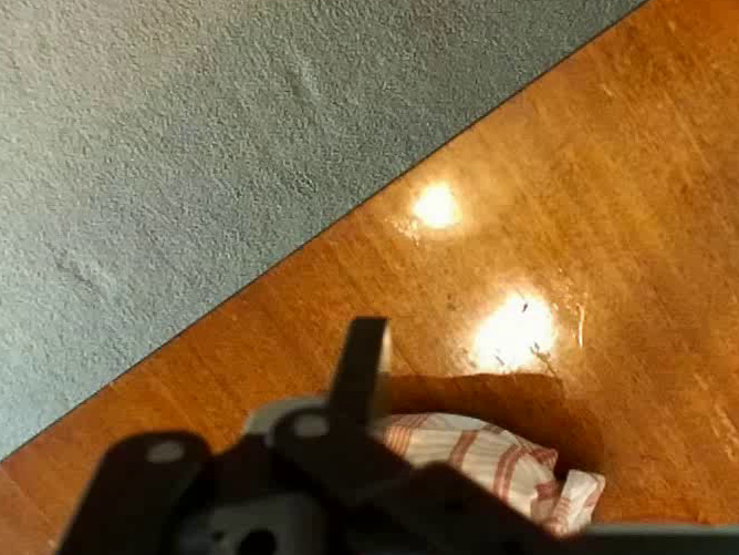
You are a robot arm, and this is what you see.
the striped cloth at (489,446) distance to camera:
0.48m
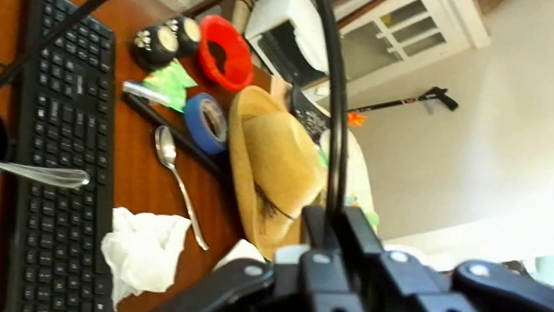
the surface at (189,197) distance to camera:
0.78m
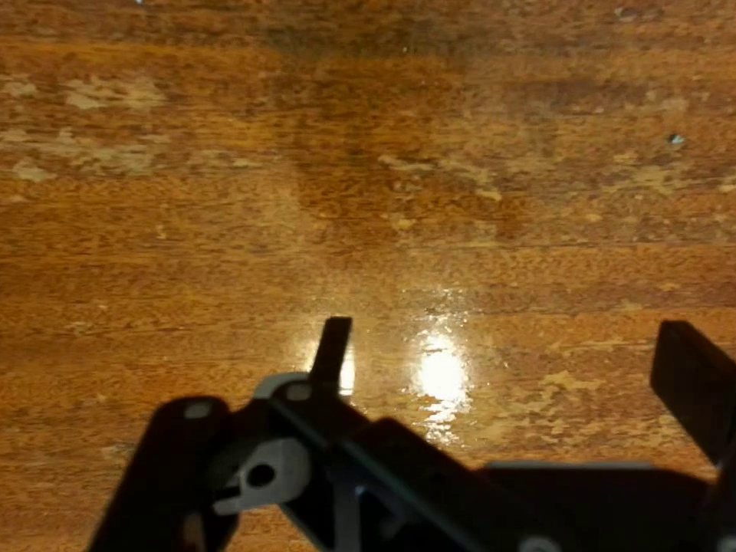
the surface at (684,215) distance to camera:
0.23m
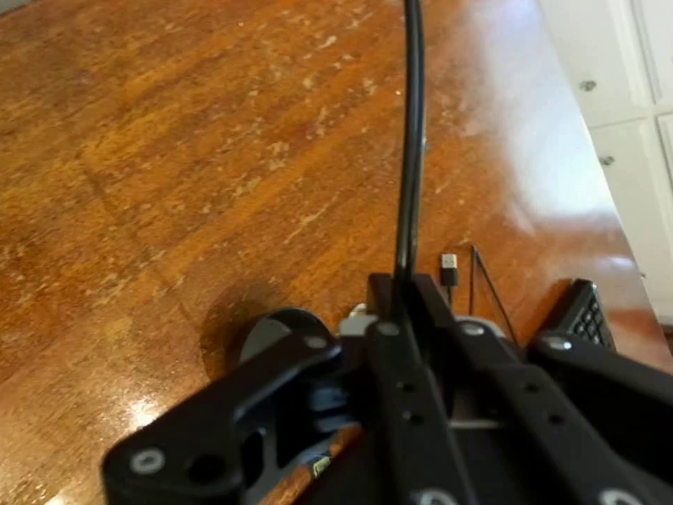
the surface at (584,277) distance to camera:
0.67m
